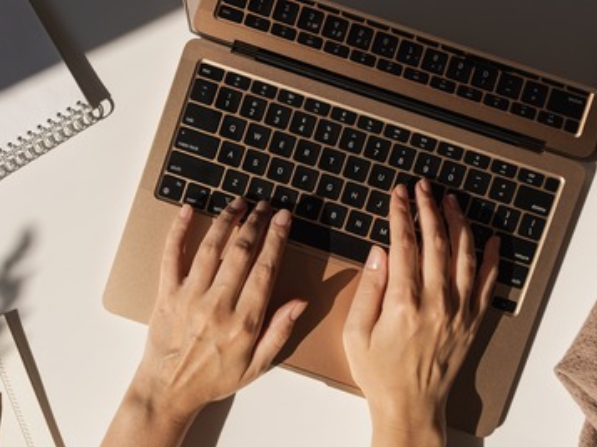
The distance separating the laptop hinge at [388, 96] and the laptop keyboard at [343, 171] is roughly 6.0 cm.
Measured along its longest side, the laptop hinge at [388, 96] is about 22.7 cm.
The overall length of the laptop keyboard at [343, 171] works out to 26.2 cm.
